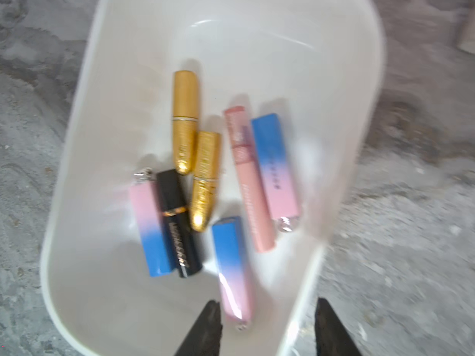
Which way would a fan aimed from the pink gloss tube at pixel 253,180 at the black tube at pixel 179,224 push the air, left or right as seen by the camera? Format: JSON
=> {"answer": "left"}
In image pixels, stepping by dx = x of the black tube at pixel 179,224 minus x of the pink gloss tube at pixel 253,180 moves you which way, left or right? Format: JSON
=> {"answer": "left"}
